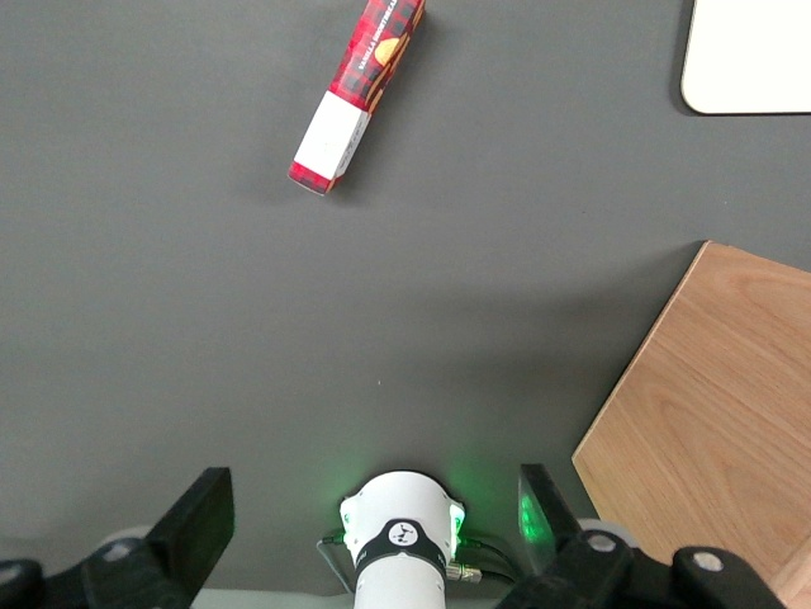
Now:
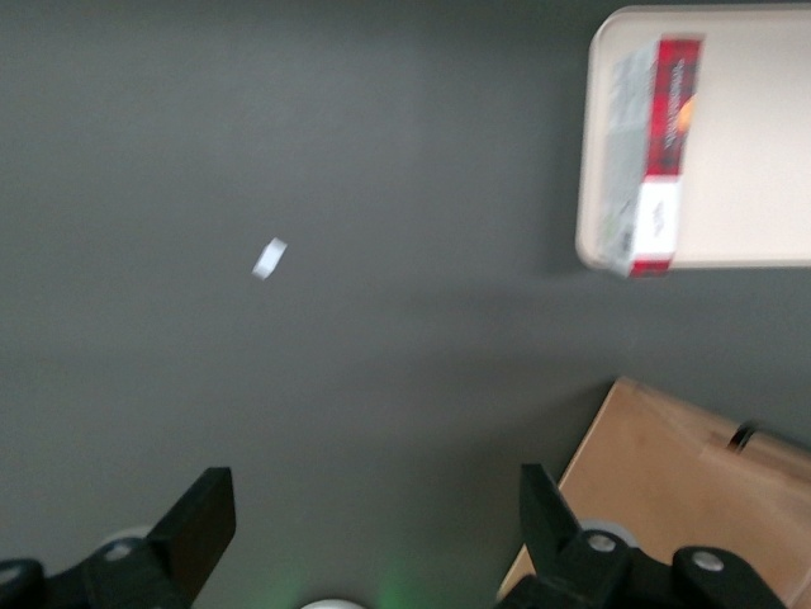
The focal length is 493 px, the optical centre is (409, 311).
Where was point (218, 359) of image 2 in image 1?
[301, 215]
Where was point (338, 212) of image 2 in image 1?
[432, 52]
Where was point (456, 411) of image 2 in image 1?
[539, 274]
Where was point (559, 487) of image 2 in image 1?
[638, 354]
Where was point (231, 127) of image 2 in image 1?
out of view
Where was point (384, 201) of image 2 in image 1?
[480, 39]
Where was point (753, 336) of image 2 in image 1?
out of view
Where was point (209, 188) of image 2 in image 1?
[299, 24]
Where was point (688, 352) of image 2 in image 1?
[783, 213]
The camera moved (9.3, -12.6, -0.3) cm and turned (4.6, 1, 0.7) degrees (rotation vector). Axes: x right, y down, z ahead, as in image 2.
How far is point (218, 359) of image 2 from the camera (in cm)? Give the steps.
Same point in image 1: (301, 215)
Lens distortion: small
Without the rotation = (301, 215) rotated by (-4.6, -1, -0.7) degrees = (292, 257)
Shift in y = 257 - 359 = -102 px
Pixels from centre = 257 - 311 = -54 px
Depth = (focal length · move down - pixels from centre · move ahead) / shift = (493 · (-12.6) - (-54) · (-0.3)) / (-102) = (-6211.8 - 16.2) / (-102) = -6228 / (-102) = 61.1 cm
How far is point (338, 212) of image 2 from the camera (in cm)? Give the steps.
Same point in image 1: (432, 52)
Lens distortion: small
Without the rotation = (432, 52) rotated by (-4.6, -1, -0.7) degrees = (420, 100)
Shift in y = 100 - 212 = -112 px
Pixels from centre = 100 - 311 = -211 px
Depth = (focal length · move down - pixels from centre · move ahead) / shift = (493 · (-12.6) - (-211) · (-0.3)) / (-112) = (-6211.8 - 63.3) / (-112) = -6275.1 / (-112) = 56.0 cm
